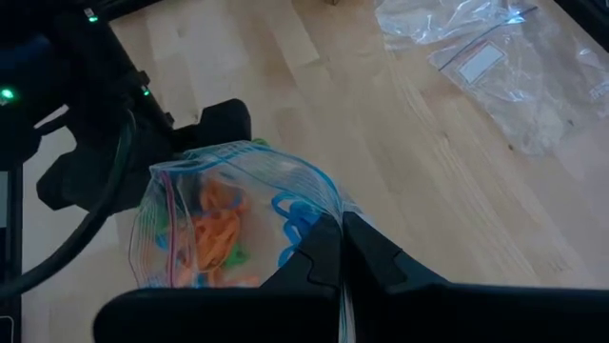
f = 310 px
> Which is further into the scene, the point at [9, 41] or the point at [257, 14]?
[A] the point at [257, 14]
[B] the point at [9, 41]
[A] the point at [257, 14]
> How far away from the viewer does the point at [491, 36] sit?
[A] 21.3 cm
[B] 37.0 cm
[B] 37.0 cm
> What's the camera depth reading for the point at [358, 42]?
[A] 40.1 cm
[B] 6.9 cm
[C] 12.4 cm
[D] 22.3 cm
[A] 40.1 cm
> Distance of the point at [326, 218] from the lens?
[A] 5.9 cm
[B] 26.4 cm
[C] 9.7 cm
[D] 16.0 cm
[C] 9.7 cm
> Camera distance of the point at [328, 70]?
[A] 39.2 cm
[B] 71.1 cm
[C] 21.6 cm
[A] 39.2 cm
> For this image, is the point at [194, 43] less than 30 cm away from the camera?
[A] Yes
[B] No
[B] No
